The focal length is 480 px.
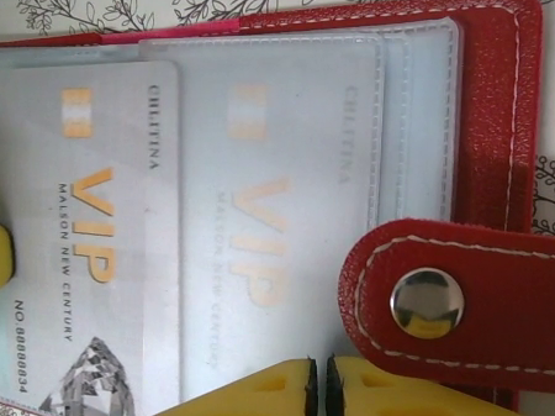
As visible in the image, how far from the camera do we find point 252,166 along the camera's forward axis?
96 mm

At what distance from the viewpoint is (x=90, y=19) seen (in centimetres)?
13.1

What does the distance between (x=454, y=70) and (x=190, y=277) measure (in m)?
0.066

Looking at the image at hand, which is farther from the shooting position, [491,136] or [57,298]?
[57,298]

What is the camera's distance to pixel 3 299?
0.135 meters

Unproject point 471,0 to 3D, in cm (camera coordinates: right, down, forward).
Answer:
(3.4, -3.6, 7.9)

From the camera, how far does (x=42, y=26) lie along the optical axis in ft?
0.459

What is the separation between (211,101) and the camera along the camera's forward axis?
0.324 ft

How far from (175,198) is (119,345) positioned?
0.039m

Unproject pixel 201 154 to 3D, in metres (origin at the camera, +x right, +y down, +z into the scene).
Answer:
(-0.015, -0.011, 0.101)

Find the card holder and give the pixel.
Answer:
(500, 85)

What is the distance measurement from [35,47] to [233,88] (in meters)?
0.065

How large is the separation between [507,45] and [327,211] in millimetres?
42

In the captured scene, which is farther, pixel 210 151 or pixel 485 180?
pixel 210 151

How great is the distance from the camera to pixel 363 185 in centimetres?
8.6

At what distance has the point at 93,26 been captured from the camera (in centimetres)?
13.0

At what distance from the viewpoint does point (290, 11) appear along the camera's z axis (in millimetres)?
101

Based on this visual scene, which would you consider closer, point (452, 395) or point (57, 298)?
point (452, 395)
